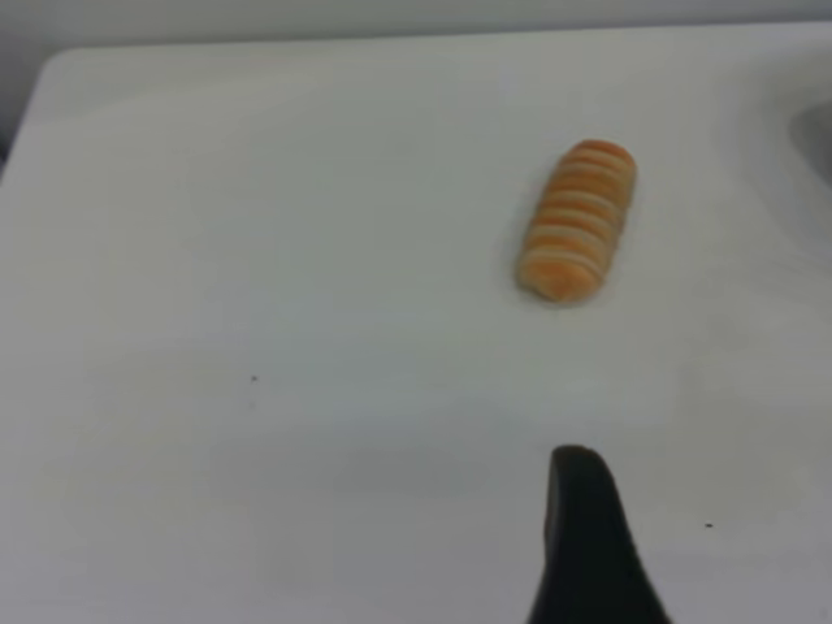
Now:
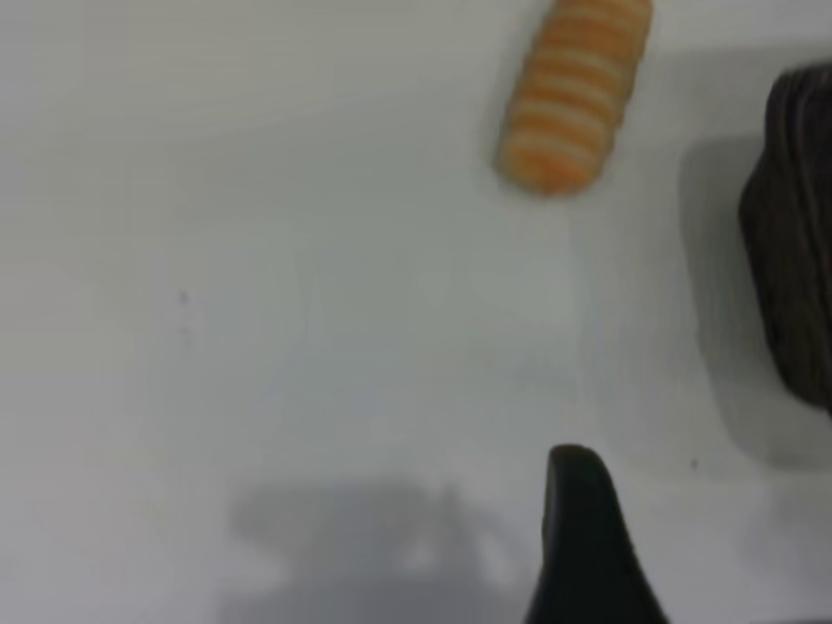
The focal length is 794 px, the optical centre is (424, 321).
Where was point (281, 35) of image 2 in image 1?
[346, 194]
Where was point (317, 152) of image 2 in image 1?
[371, 272]
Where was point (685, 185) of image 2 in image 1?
[679, 298]
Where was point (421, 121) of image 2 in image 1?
[456, 251]
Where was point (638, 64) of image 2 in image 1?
[631, 214]
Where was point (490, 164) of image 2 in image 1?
[513, 281]
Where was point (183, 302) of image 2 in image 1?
[254, 380]
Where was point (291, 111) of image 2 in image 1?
[352, 244]
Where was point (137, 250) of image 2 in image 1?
[219, 340]
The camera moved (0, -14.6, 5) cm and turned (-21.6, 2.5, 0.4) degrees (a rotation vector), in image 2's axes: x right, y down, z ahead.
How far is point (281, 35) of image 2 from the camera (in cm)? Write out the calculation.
In image 1: (346, 194)
Lens distortion: small
Without the rotation = (346, 194) rotated by (21.6, -2.5, -0.4) degrees = (294, -151)
Shift in y = -151 − 35 = -186 px
Pixels from centre = -151 − 321 = -472 px
Depth = (focal length × move down − pixels from centre × move ahead) / shift = (794 × (-14.6) − (-472) × 5) / (-186) = (-11592.4 − (-2360)) / (-186) = -9232.4 / (-186) = 49.6 cm
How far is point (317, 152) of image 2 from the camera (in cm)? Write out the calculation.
In image 1: (371, 272)
Lens distortion: small
Without the rotation = (371, 272) rotated by (21.6, -2.5, -0.4) degrees = (327, -52)
Shift in y = -52 − 152 = -204 px
Pixels from centre = -52 − 321 = -373 px
Depth = (focal length × move down − pixels from centre × move ahead) / shift = (794 × (-14.6) − (-373) × 5) / (-204) = (-11592.4 − (-1865)) / (-204) = -9727.4 / (-204) = 47.7 cm
